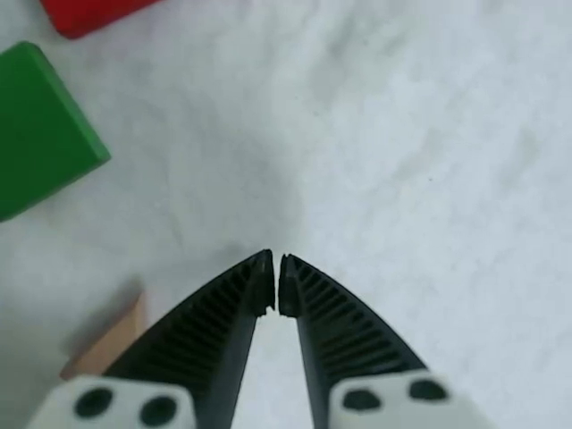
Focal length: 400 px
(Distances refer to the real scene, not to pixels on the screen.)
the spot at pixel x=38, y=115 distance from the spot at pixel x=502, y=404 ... 17.1 centimeters.
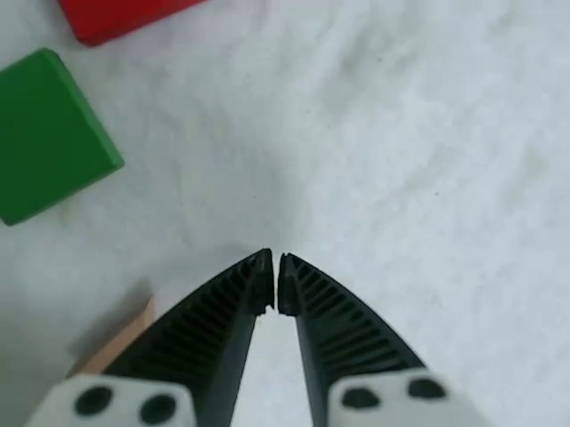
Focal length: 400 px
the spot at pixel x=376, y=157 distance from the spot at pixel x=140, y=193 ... 7.3 centimeters.
